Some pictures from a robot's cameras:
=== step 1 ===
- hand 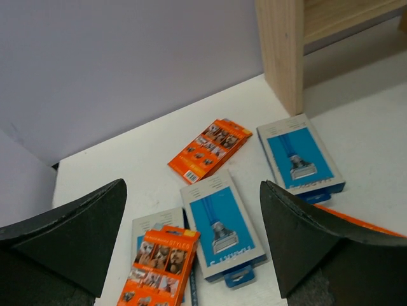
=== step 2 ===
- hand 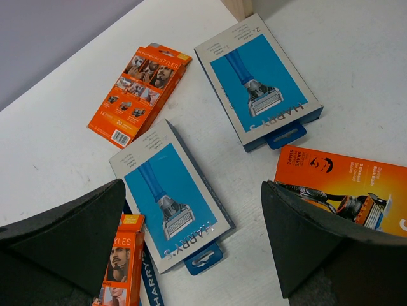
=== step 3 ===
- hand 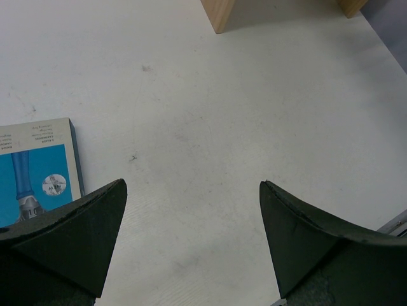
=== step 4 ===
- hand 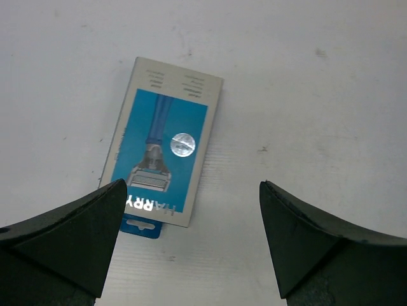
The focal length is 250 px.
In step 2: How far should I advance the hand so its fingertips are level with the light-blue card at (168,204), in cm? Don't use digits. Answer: eight centimetres
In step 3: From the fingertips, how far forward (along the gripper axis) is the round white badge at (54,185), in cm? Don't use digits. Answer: nine centimetres
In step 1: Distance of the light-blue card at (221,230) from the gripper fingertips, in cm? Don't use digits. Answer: thirty-three centimetres
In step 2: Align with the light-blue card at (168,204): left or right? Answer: left
